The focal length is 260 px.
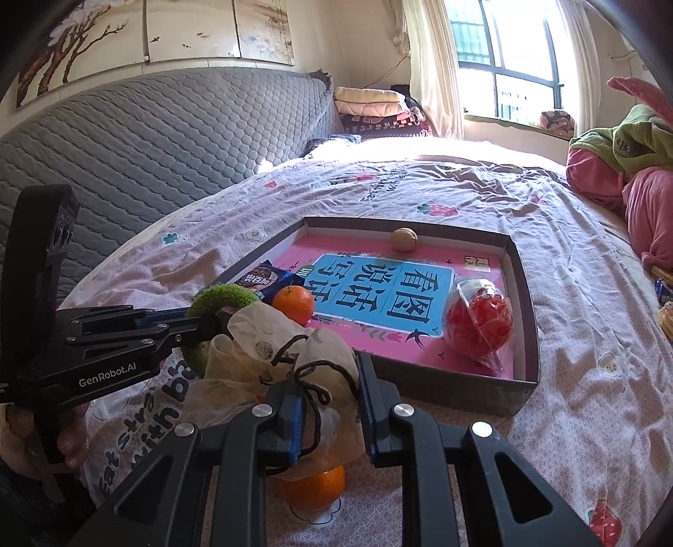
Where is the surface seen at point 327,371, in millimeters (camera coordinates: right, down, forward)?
(-3, 29, 96)

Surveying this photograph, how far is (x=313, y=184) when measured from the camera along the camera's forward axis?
583mm

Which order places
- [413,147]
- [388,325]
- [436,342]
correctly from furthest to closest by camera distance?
[413,147], [388,325], [436,342]

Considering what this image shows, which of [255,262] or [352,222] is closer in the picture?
[255,262]

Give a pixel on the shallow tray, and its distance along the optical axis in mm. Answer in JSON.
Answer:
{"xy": [528, 303], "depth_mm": 169}

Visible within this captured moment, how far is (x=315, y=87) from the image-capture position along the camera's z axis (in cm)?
131.5

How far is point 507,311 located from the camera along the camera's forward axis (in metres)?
0.139

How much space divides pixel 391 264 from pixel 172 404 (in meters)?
0.272

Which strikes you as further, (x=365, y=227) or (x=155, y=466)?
(x=365, y=227)

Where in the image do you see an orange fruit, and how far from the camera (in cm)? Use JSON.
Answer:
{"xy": [313, 490], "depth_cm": 10.4}

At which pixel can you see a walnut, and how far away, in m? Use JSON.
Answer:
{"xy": [404, 239], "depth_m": 0.307}

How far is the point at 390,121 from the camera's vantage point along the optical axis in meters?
1.544

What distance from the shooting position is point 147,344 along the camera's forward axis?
10.2 cm

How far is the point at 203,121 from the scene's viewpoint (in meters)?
0.709

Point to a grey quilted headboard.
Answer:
[126, 139]

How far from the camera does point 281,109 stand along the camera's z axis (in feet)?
3.498

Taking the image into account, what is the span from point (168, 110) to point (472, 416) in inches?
41.62

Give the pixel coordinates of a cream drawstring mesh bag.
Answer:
(269,349)

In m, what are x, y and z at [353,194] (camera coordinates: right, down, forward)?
(0.041, -0.213, 0.522)

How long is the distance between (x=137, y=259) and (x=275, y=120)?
1025 mm

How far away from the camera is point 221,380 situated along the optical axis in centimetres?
11.2

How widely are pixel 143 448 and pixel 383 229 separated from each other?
0.374 meters
